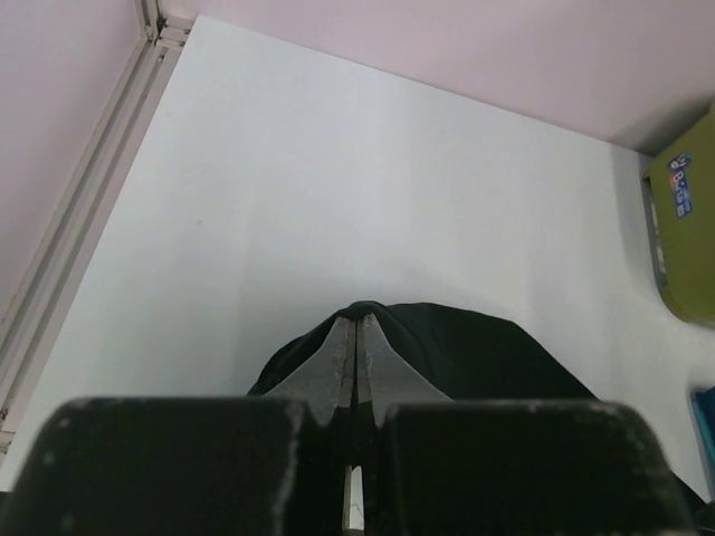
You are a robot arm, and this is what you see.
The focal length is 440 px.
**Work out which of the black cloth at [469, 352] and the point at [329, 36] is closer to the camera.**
Closer: the black cloth at [469, 352]

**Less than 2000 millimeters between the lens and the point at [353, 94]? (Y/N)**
Y

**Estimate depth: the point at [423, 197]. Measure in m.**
Roughly 0.661 meters from the viewpoint.

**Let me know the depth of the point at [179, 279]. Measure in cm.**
It's roughly 51.7 centimeters from the lens.

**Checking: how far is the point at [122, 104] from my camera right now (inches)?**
24.3 inches, roughly.

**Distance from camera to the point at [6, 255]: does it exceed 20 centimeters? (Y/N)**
Y

